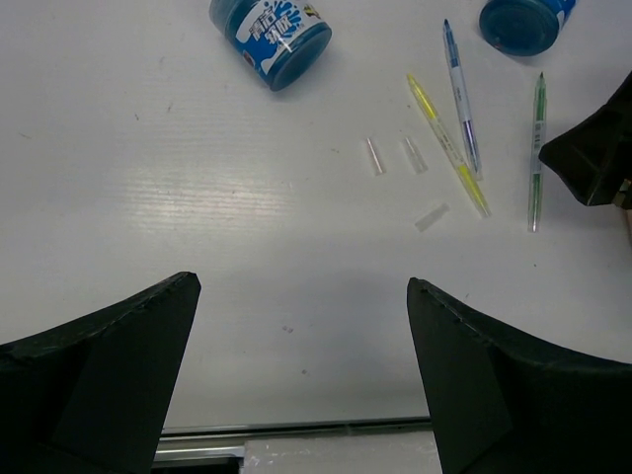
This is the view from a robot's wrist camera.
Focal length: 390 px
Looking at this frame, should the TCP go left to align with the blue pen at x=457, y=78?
no
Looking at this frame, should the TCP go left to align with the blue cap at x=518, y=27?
no
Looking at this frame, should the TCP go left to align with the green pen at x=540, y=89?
no
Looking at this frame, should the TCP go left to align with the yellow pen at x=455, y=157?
no
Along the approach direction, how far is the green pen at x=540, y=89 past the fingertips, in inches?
approximately 10 inches
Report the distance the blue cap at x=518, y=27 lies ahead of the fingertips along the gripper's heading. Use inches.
approximately 10 inches
